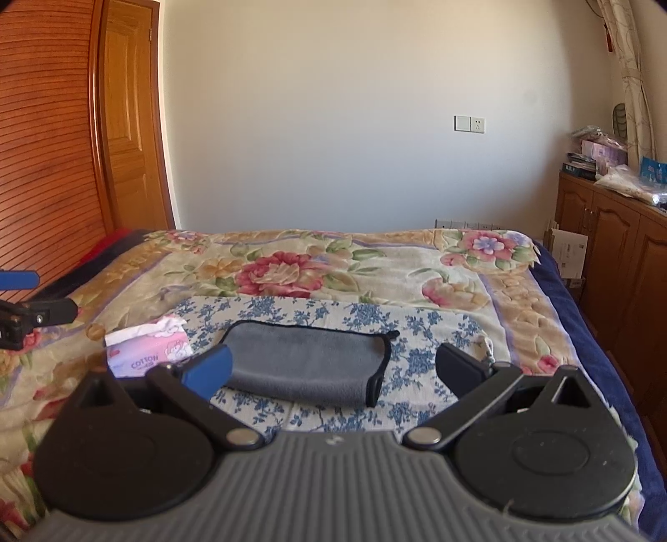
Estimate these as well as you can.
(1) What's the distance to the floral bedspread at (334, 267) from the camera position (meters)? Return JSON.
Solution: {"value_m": 0.877}
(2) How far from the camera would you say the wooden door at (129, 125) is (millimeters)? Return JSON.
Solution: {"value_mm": 1447}
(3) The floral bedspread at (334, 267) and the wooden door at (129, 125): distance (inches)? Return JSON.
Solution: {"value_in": 65.5}
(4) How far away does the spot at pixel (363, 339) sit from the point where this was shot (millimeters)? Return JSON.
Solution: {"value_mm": 530}
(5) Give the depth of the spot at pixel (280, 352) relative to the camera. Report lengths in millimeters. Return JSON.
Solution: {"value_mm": 504}
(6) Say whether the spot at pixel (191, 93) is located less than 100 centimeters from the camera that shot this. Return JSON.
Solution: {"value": false}
